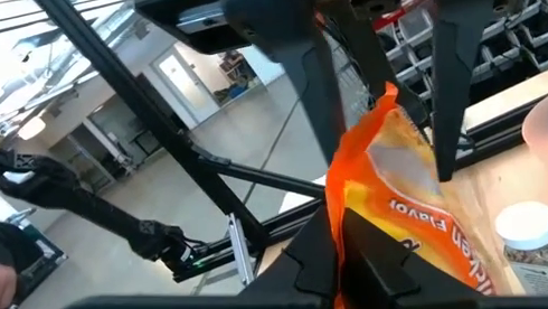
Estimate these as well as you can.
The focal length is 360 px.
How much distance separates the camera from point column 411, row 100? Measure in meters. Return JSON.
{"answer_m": 0.524}
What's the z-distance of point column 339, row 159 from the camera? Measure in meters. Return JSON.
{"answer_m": 0.111}
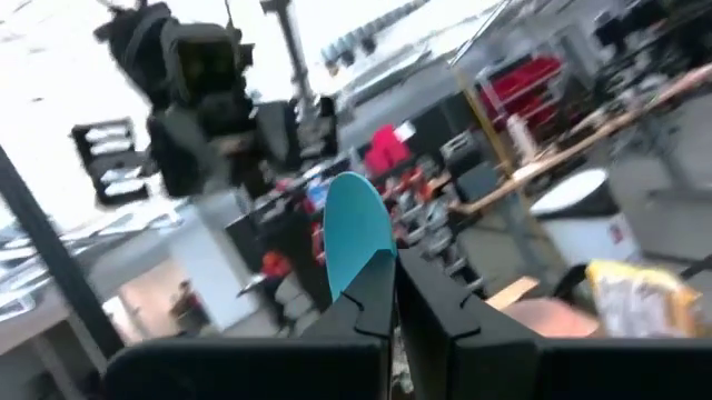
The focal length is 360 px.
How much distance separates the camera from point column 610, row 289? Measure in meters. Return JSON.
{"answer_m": 0.431}
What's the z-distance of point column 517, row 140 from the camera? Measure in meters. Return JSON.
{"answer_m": 2.681}
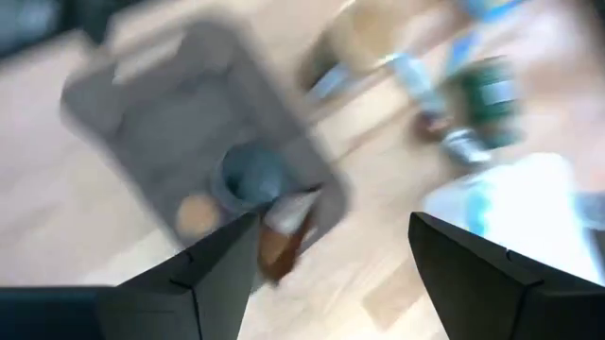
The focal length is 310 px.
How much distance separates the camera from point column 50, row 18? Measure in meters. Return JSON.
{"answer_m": 0.274}
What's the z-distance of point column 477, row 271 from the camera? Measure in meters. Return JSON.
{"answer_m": 0.070}
